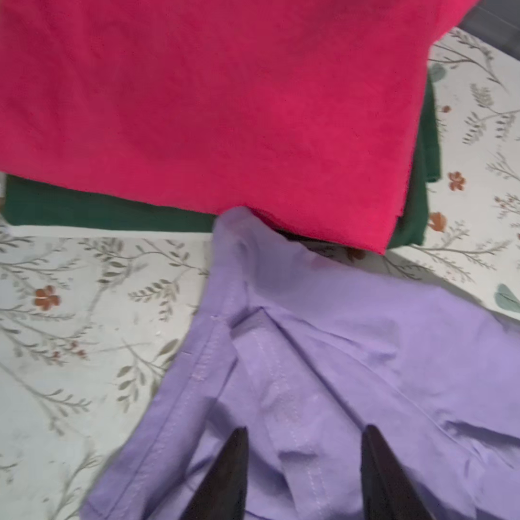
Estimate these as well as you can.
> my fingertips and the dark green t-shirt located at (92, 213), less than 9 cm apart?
Nope
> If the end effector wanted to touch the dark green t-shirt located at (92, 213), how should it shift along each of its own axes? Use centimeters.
The TCP reaches the dark green t-shirt located at (92, 213) after a tool-frame translation of 11.2 cm left, 3.1 cm up and 10.7 cm forward.
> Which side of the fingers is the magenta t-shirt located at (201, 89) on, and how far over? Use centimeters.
5.0 cm left.
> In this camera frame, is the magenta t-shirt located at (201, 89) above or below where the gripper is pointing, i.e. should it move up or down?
Direction: up.
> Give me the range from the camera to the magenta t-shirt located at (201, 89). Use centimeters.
The magenta t-shirt located at (201, 89) sits about 16.6 cm away.
